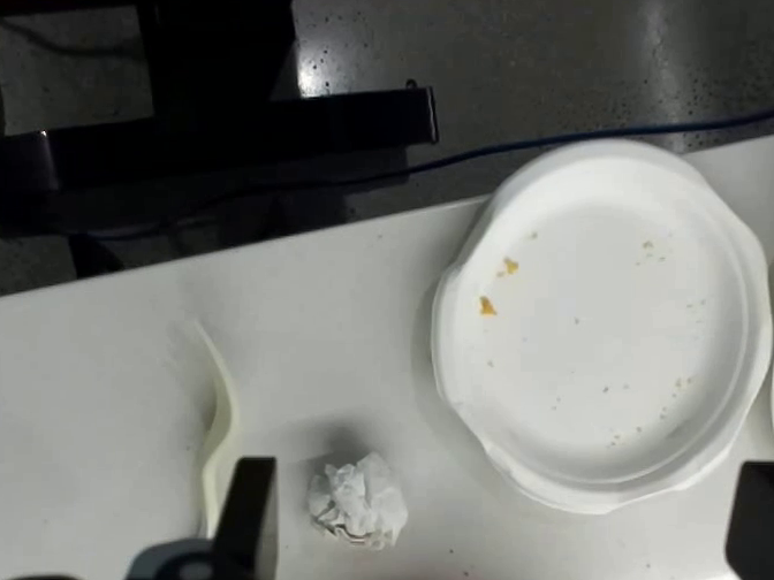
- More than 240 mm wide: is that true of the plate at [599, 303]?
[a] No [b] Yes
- [a]
